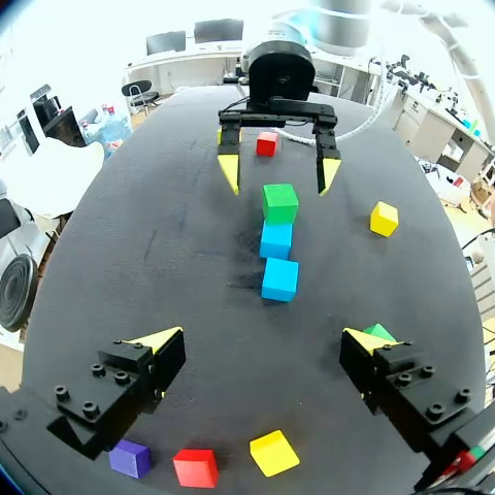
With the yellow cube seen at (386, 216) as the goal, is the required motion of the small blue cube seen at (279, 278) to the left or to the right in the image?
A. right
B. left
A.

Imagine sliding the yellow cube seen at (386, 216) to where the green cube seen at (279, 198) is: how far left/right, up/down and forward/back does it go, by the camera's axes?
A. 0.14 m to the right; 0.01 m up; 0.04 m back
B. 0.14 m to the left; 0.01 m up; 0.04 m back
B.

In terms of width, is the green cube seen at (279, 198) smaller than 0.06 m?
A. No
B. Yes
B.

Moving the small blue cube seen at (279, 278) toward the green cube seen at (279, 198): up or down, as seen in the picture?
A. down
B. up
B.

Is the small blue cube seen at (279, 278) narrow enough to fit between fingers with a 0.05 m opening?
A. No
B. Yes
B.

